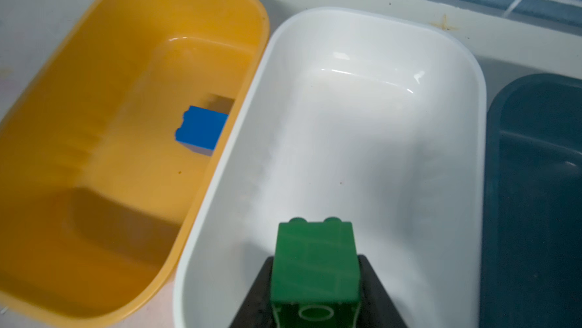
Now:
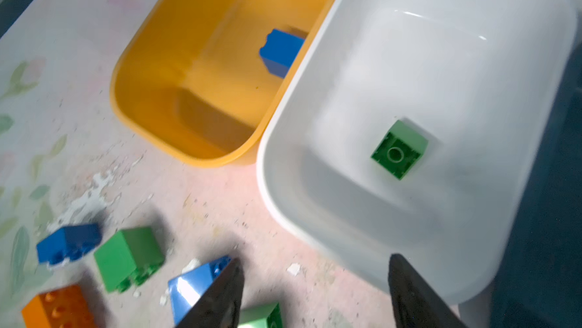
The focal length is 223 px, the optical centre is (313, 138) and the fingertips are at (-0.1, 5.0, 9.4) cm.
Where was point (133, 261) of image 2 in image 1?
out of view
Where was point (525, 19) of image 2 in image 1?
[442, 75]
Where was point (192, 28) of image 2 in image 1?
[84, 114]
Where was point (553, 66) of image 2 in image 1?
[476, 122]
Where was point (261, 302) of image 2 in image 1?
out of view
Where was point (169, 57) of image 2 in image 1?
[51, 155]
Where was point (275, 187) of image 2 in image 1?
[204, 320]
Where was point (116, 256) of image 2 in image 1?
out of view
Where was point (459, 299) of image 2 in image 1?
out of view
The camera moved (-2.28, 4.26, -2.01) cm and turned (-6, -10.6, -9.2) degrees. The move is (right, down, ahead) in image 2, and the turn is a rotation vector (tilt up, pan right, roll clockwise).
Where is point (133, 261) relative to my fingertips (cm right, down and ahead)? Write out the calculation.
Same point in image 1: out of view, so can't triangulate
Depth ≈ 19.5 cm
Right of the camera ≈ -15.9 cm
Down from the camera ≈ 10.1 cm
Offset = (right, down, depth) - fingertips = (-15.9, 10.1, 19.5) - (-0.1, 5.0, 9.4) = (-15.8, 5.1, 10.1) cm
If I closed now, would that point be between the fingertips? no
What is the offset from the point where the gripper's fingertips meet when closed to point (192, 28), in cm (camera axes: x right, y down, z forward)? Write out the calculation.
Same point in image 1: (84, 114)
Lens distortion: small, but non-square pixels can throw off triangulation
Depth ≈ 24.8 cm
Right of the camera ≈ -13.5 cm
Down from the camera ≈ -11.5 cm
Offset = (right, down, depth) - fingertips = (-13.5, -11.5, 24.8) - (-0.1, 5.0, 9.4) = (-13.4, -16.5, 15.4) cm
If I closed now, would that point be between the fingertips? no
